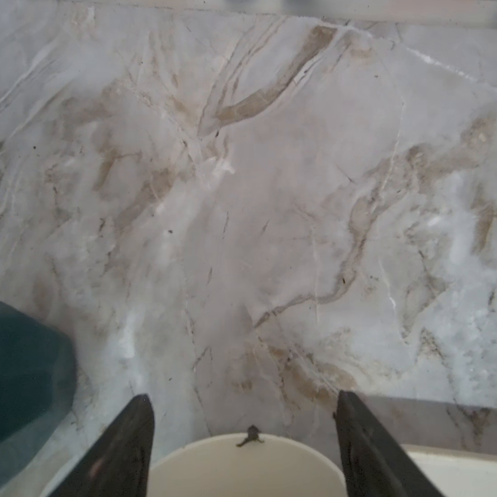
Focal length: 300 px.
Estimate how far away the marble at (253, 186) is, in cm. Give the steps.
Physical size ~ 20.6 cm
Edge pixels: (253, 15), (253, 423)
Size in pixels = 423 - 15 = 408 px
Depth = focal length * physical size / size in pixels = 300 * 20.6 / 408 = 15.1 cm
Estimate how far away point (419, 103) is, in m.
0.159
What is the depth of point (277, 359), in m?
0.147
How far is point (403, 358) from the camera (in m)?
0.142
